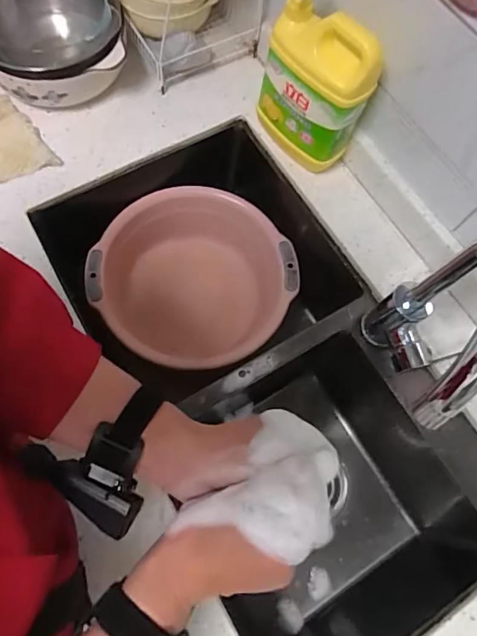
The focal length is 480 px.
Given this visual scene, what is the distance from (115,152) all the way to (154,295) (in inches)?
10.31

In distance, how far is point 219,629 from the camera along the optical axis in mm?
537

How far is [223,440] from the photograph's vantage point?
14.12 inches

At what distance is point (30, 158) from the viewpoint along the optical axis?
677 mm

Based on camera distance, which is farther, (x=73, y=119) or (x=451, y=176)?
(x=73, y=119)

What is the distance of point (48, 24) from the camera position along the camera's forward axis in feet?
2.401

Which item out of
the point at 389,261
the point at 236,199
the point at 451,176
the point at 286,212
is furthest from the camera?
the point at 286,212

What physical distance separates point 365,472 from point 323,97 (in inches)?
22.74

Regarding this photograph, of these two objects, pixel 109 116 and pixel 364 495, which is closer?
pixel 109 116

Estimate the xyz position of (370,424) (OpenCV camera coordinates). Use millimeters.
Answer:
(212, 168, 815)

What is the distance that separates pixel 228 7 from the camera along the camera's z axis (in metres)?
0.763

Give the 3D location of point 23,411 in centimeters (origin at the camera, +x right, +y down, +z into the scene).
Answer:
(-15.2, 6.4, 33.8)

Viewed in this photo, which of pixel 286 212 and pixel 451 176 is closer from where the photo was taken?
pixel 451 176

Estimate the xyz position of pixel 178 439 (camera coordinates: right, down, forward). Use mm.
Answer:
(-44, 84, 347)

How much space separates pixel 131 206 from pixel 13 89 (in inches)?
9.58

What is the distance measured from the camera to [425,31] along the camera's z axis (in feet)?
1.702

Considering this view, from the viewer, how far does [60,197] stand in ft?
2.191

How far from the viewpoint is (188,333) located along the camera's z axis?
2.820 ft

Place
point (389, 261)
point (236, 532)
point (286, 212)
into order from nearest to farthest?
point (236, 532), point (389, 261), point (286, 212)

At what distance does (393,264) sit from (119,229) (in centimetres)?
44.3

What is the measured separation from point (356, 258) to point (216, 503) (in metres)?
0.446

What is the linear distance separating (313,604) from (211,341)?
41.5cm

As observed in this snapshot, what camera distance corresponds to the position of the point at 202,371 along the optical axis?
0.709 m
